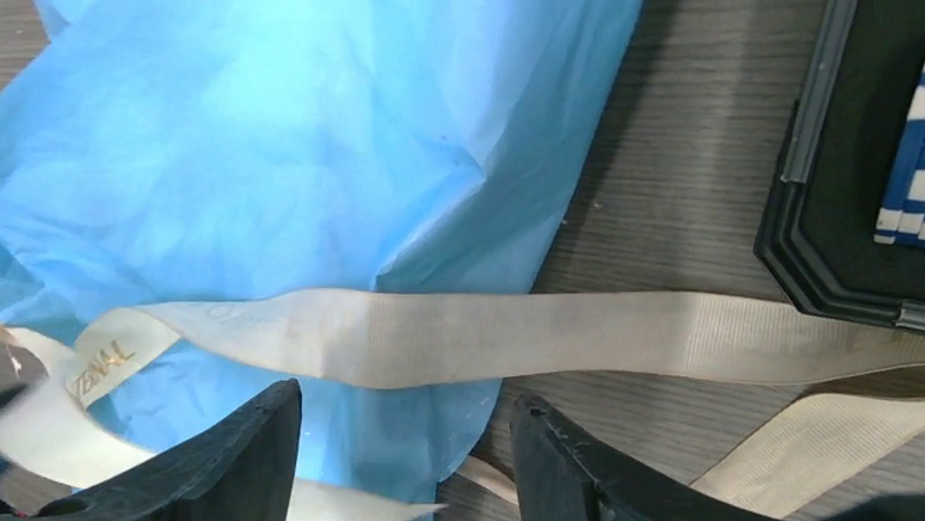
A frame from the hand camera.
Which way is the black case at (851, 278) from the fingertips, left or right, and how far?
Right 0.09m.
